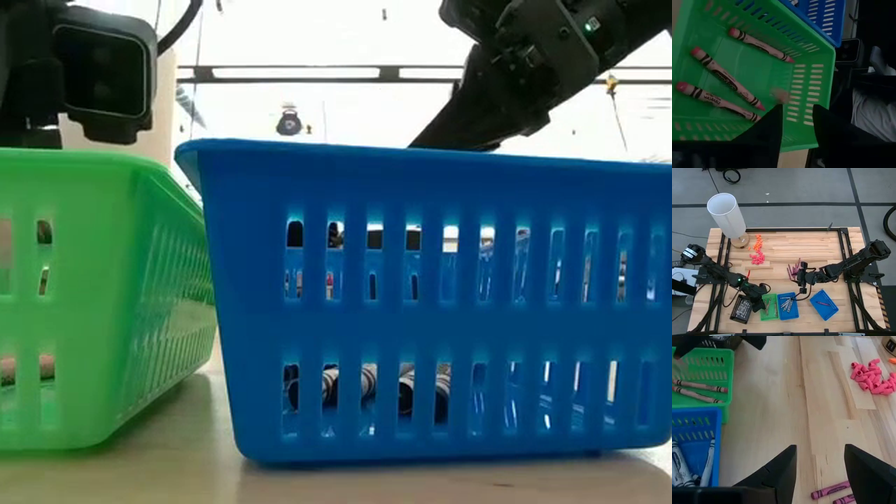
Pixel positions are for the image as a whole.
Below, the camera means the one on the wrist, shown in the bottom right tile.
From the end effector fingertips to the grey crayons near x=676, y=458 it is 19 cm.
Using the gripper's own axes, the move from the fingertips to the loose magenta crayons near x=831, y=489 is 2 cm to the right, 10 cm down and 8 cm forward.
